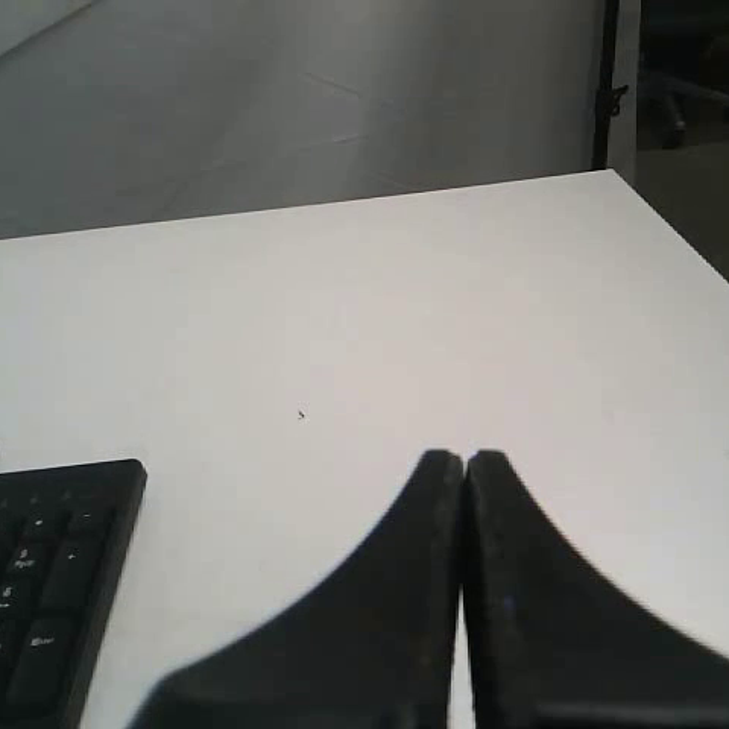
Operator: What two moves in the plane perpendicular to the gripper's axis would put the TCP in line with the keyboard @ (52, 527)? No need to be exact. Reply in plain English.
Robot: Go 17 centimetres left and 12 centimetres down.
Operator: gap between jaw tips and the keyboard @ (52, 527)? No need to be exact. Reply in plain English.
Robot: 27 centimetres from the fingertips.
